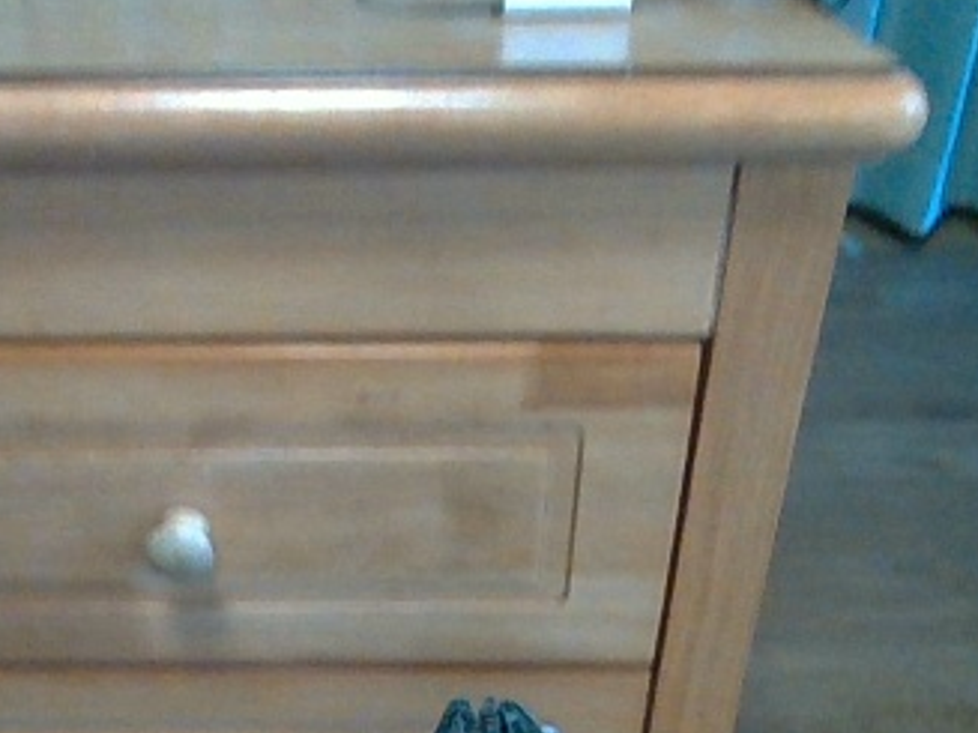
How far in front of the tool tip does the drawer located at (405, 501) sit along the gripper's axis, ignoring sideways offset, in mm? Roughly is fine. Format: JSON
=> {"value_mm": 300}
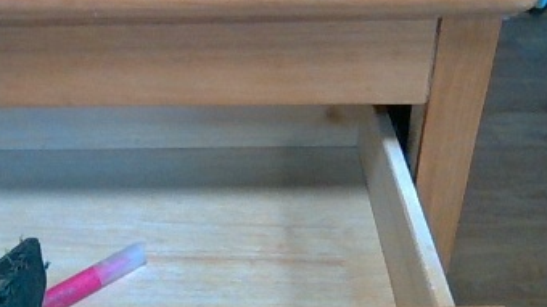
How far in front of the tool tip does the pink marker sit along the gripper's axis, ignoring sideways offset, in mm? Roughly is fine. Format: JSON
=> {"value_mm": 233}
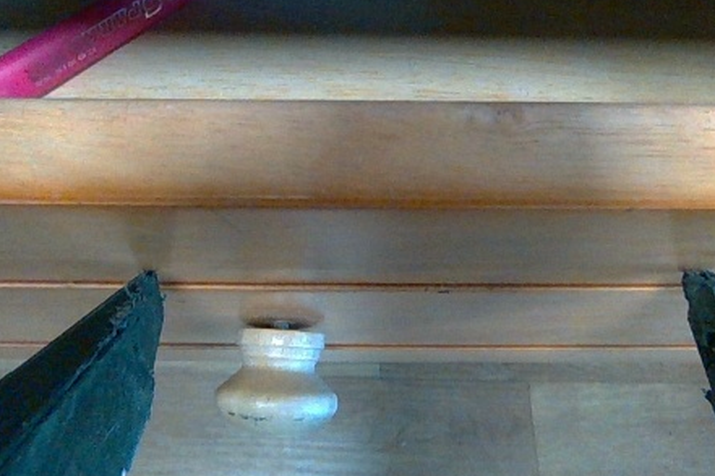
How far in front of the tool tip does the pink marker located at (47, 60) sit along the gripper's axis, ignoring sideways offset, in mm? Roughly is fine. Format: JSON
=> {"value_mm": 96}
